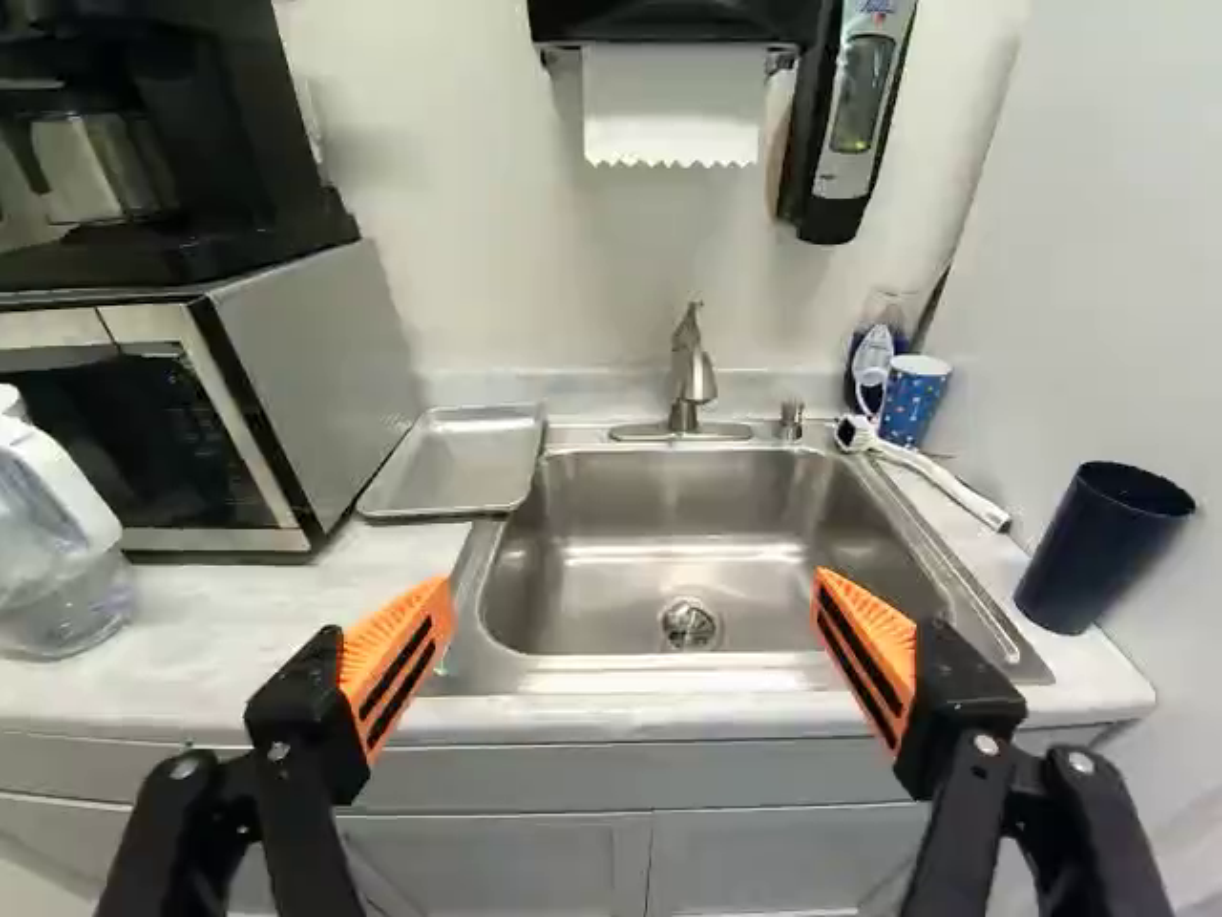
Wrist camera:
At its longest, the dark blue cup at (1102, 549) measures roughly 18.0 centimeters.
The steel sink lies at roughly 77.3 centimeters from the camera.
In the real scene, the blue spotted cup at (913, 404) and the steel sink are separated by 64.2 centimeters, point to point.
When the white-handled brush and the soap dispenser are compared by camera distance, the farther is the white-handled brush.
As far as I can tell, the metal tray is 76.7 centimeters from the camera.
